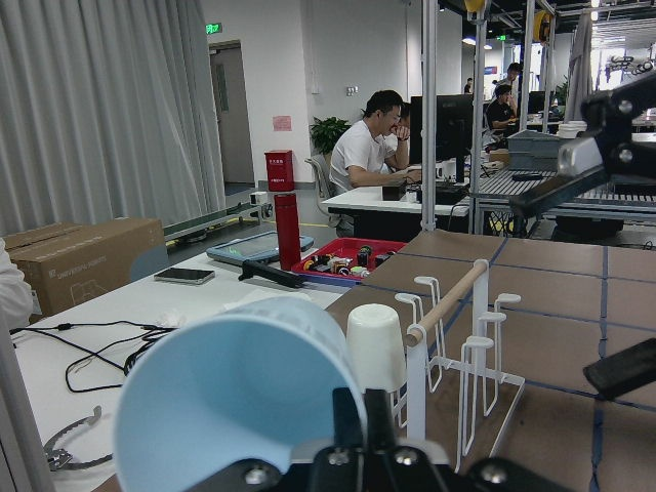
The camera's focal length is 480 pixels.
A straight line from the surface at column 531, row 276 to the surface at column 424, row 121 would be 50cm long.
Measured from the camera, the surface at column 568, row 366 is 70cm away.
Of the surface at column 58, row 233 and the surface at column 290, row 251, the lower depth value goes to the surface at column 290, row 251.
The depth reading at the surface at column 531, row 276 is 105cm.
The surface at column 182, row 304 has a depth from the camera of 117cm.
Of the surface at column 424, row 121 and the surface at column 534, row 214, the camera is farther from the surface at column 424, row 121.
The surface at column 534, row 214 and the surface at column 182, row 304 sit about 93cm from each other.
